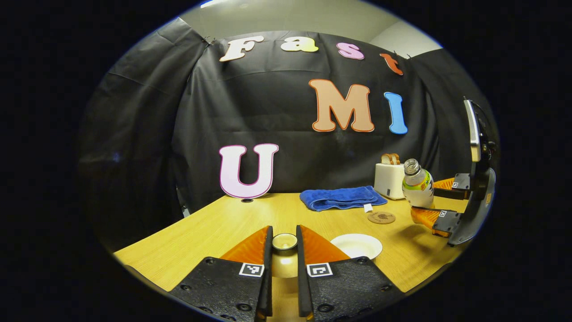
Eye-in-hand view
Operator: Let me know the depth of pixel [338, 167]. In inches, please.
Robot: About 27.1 inches
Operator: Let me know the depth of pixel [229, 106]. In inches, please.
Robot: About 26.8 inches
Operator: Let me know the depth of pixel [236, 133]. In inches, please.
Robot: About 27.5 inches
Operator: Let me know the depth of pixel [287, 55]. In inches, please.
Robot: About 25.1 inches
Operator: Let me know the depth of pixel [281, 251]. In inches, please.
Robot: About 3.8 inches
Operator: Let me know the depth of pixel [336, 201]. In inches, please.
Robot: About 19.1 inches
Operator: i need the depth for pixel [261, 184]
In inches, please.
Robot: About 25.8 inches
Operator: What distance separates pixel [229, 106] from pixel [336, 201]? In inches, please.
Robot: About 29.1 inches
